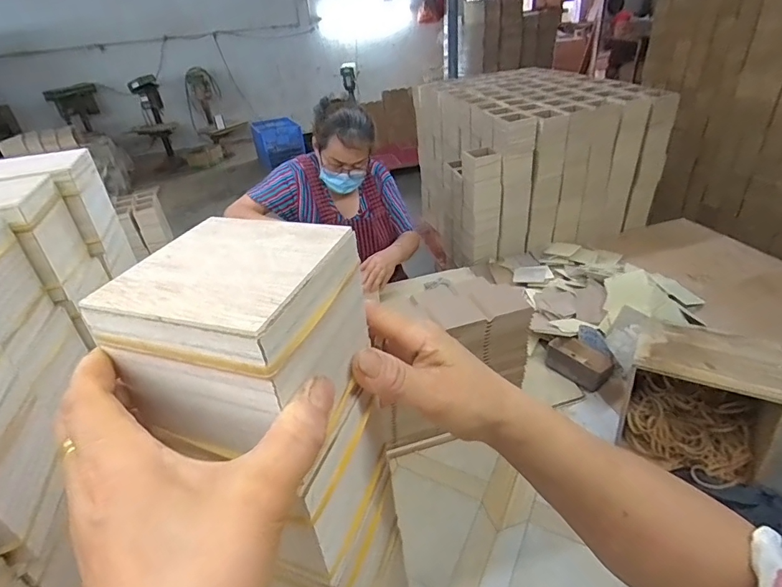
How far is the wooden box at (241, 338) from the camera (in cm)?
21.5
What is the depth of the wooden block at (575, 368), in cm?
96.0
